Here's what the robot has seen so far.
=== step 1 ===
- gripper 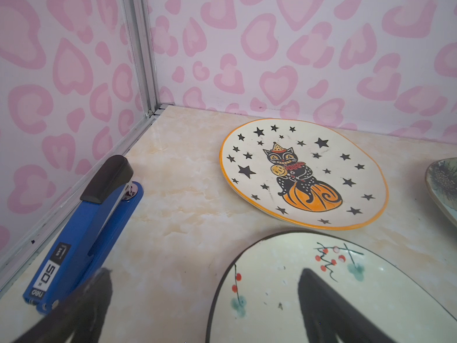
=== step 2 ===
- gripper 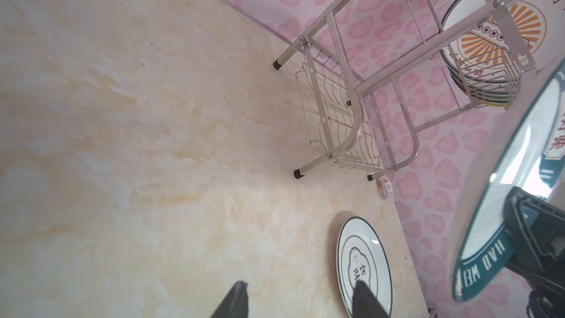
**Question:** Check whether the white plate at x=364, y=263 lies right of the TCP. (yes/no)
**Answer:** Yes

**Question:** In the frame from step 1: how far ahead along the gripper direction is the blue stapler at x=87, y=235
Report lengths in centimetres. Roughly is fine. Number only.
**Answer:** 8

